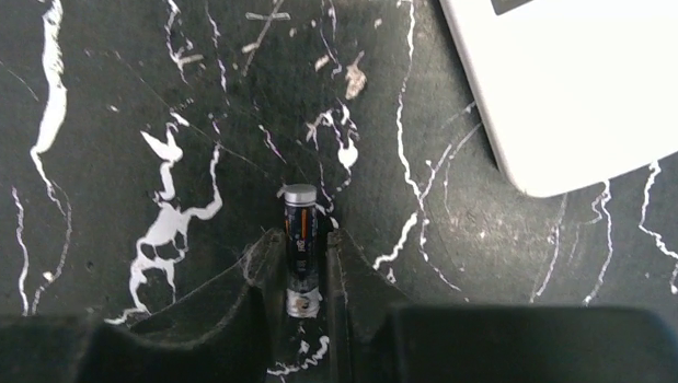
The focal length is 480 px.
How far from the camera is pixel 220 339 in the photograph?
0.227ft

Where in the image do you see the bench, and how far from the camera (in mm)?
[82, 48], 138 mm

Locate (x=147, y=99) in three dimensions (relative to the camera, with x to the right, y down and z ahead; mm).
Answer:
(-58, -28, 142)

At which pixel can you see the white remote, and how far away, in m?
(576, 48), 0.118 m

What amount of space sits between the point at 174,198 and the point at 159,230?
13 mm

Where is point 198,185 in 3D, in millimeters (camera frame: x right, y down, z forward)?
(-45, -2, 149)

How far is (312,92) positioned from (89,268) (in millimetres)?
97

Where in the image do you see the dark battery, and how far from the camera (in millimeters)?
(299, 204), 145 millimeters

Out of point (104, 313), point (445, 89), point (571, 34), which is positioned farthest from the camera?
point (104, 313)

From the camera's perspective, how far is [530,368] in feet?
0.10

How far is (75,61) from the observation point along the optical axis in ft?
0.46

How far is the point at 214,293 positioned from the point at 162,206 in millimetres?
70

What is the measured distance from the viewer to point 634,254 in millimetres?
151

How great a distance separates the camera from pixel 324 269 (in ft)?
0.51

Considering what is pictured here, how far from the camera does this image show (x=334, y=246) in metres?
0.13

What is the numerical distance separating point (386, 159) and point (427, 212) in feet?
0.07

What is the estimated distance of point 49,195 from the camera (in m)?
0.15

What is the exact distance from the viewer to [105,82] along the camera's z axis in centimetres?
14.1

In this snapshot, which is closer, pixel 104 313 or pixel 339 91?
pixel 339 91

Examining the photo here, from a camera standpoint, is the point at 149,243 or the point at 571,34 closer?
the point at 571,34
